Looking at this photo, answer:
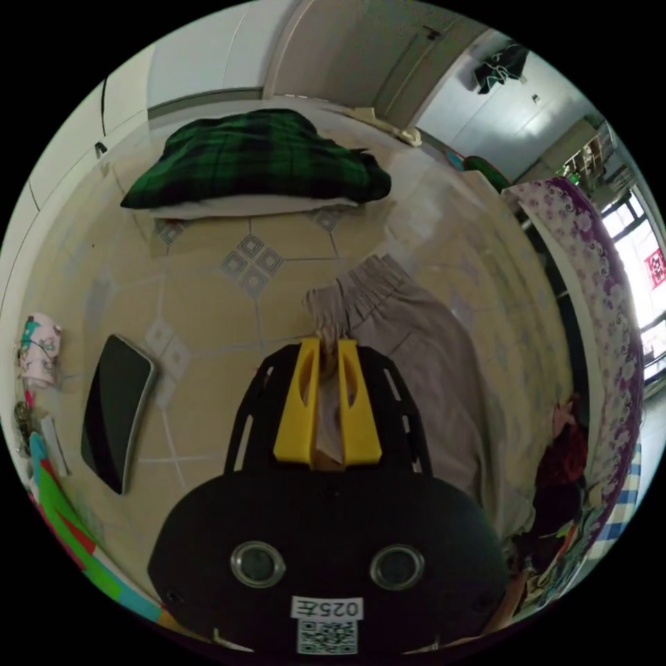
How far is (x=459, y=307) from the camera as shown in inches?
12.20

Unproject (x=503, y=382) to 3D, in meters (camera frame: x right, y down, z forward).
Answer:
(0.356, 0.091, 0.321)

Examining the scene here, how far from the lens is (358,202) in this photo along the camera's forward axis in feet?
0.827

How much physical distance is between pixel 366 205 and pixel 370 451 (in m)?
0.359

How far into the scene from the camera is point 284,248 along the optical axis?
21.8 centimetres

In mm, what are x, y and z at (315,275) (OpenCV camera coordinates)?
(-27, -78, 224)

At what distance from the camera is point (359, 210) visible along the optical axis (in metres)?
0.281

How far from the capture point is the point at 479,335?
1.035 ft

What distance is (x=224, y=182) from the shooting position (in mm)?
161

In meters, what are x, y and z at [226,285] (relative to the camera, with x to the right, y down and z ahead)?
(-0.120, -0.059, 0.185)

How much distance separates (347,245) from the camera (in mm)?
251

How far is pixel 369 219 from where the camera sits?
11.12 inches

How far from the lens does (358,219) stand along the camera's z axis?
0.274 metres
